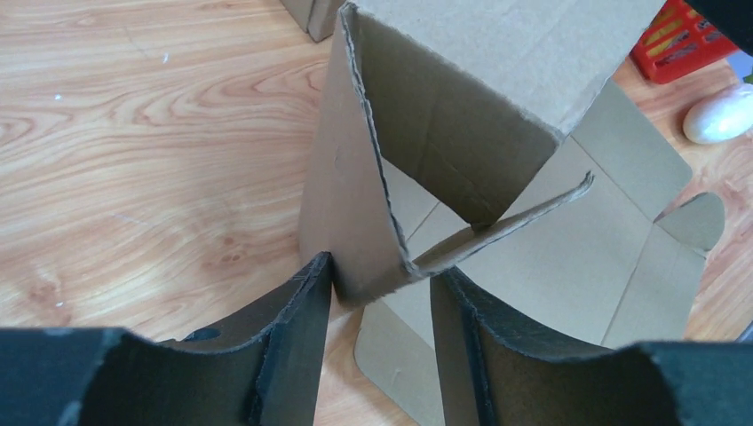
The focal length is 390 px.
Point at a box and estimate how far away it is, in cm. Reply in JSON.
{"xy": [597, 271], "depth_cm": 33.7}
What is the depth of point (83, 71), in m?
0.230
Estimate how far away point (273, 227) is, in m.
0.246
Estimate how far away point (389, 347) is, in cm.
25.2
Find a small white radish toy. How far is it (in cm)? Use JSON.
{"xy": [720, 117], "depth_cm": 41.1}
